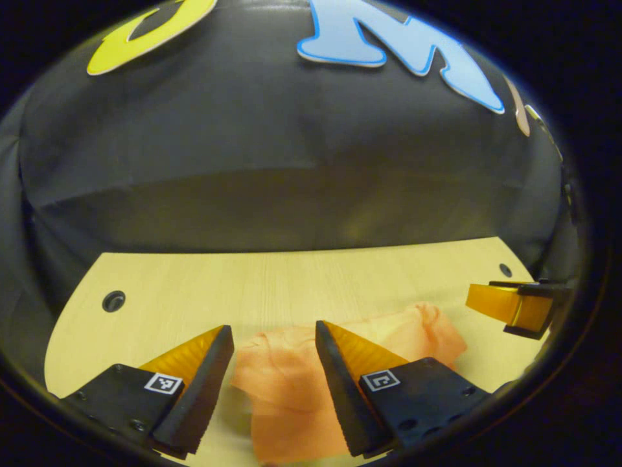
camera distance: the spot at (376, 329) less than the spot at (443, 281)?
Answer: yes
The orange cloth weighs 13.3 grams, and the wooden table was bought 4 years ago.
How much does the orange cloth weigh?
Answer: 13.3 grams
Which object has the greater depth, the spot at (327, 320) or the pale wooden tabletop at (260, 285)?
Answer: pale wooden tabletop at (260, 285)
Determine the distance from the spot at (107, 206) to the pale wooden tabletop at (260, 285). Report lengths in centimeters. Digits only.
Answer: 35.5
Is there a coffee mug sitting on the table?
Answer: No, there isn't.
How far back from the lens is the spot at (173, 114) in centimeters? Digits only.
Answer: 20.6
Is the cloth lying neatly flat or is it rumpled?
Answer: The cloth is rumpled and creased.
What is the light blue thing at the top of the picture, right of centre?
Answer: A large letter, like an M
